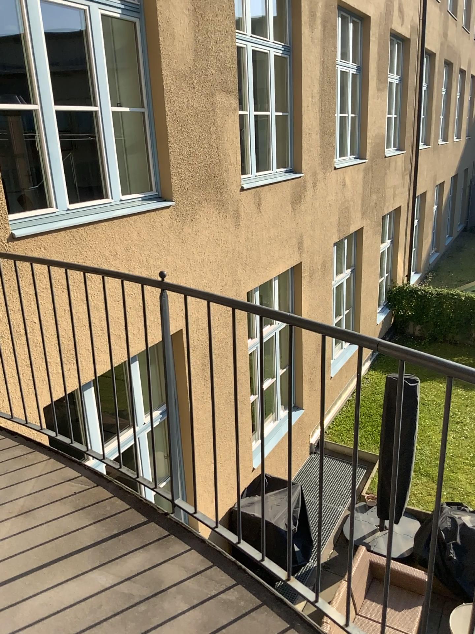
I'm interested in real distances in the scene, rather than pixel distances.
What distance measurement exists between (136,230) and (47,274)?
1064 mm

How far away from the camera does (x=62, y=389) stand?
4.03 metres

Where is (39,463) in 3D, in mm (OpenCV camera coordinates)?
(-1006, 748, 2662)

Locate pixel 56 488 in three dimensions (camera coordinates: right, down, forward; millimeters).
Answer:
(-849, 807, 2459)

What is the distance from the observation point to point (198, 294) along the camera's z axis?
175 centimetres

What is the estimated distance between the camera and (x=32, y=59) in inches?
147

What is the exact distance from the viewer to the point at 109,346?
4.08m

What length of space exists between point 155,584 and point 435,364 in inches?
52.5

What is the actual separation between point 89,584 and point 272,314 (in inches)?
48.1

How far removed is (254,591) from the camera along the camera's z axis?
1845 millimetres

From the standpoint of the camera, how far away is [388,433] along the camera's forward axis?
1.36 metres

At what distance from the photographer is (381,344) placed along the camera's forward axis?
1.31m

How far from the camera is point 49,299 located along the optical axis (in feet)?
12.5

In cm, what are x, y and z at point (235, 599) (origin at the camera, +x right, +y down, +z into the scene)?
(-1, 98, 182)

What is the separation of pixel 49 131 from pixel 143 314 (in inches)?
63.2

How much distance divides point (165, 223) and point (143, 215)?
0.21 meters

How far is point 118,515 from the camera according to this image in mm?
2268
